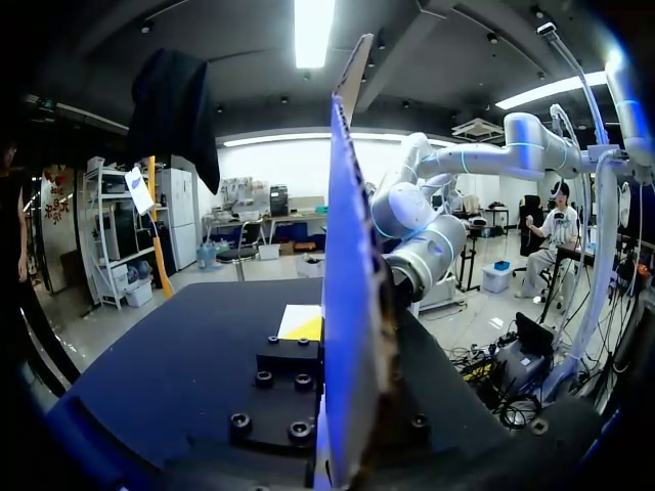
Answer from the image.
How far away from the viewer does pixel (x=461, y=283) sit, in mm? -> 1950 mm.
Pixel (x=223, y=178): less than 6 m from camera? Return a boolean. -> True
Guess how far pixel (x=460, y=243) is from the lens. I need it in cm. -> 39.2 cm.
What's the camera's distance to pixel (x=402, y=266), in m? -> 0.324 m.
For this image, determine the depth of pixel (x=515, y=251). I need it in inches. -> 125.7 in.
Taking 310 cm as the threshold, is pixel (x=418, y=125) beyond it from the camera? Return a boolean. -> True
